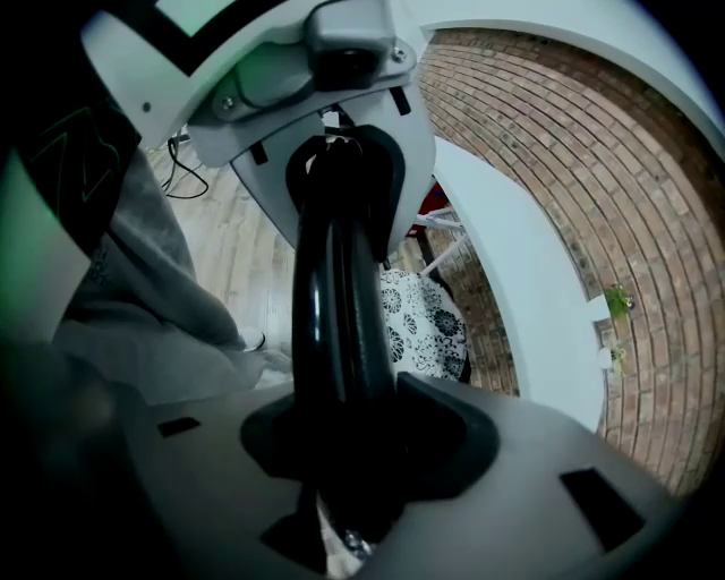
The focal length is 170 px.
Point 513,255 and point 472,355 differ in depth, and the closer of them is point 513,255.
The camera's distance to point 240,324 comes out to 689 millimetres.
When point 414,257 and point 454,262 are compared by camera distance, the farther is point 414,257.
